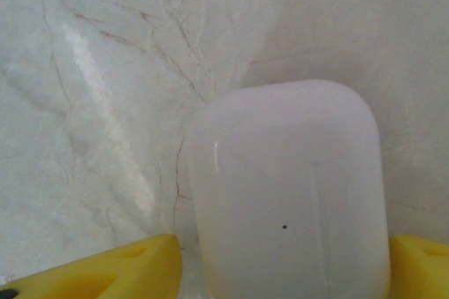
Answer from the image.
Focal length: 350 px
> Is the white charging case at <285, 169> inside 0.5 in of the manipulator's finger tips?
Nope
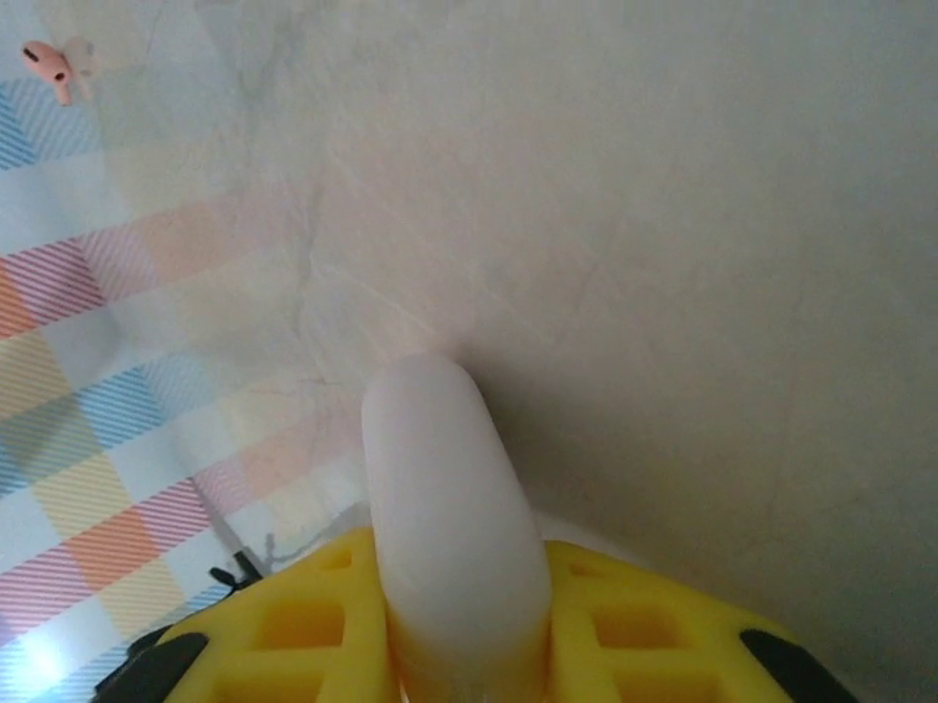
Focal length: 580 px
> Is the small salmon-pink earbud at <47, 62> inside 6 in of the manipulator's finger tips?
Nope
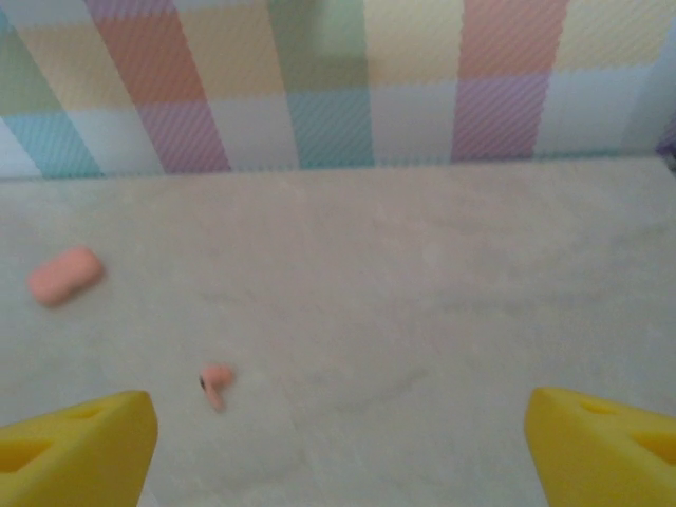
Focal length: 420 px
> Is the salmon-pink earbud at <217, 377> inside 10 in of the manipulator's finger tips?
Yep
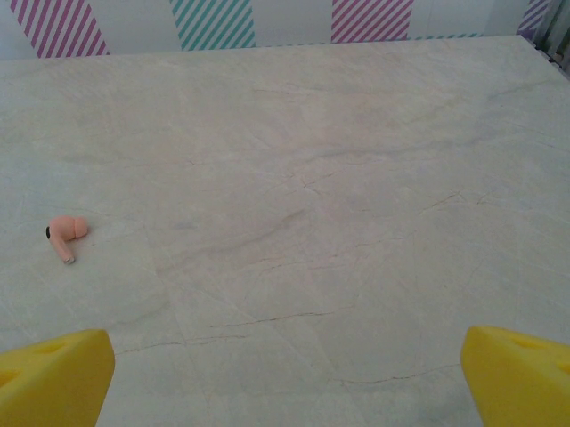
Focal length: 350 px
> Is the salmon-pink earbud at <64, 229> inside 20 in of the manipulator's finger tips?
Yep
